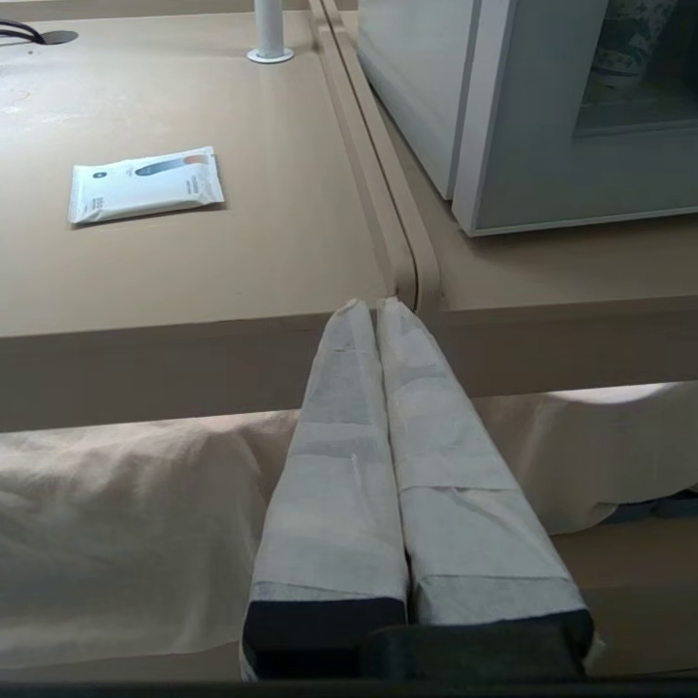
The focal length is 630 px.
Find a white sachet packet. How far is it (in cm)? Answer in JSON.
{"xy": [166, 182], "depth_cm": 53.5}
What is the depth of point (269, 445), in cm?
72.2
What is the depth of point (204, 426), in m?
0.707
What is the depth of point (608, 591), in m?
0.815
